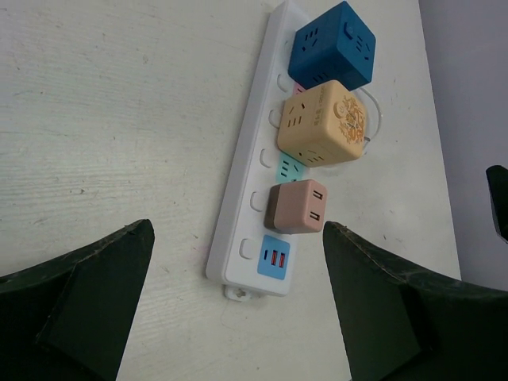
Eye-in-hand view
Can you estimate how wide the beige cube adapter at 321,130 actually is? Reply in plain English.
=> Something like 8.0 centimeters.
How far do you reckon the white power strip at 233,265 is from the beige cube adapter at 321,130? Reply in plain English.
=> It comes to 12.9 centimeters.
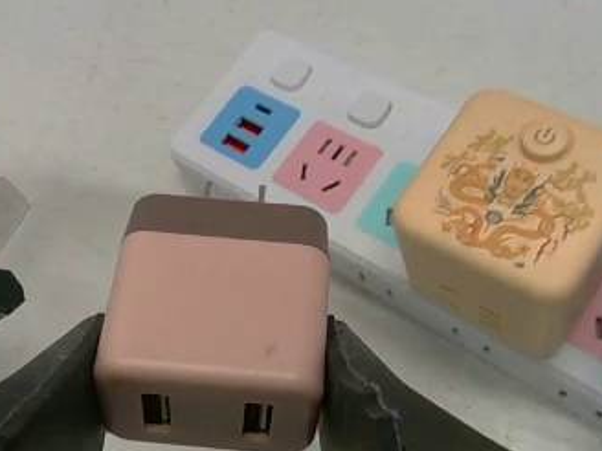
Can you estimate how wide the plug at 213,330 actually is? Reply in plain English.
=> Something like 3.9 centimeters.
How far do you reckon the plug at 213,330 is from the white power strip at 287,87? Reply in plain English.
=> It comes to 21.2 centimeters.
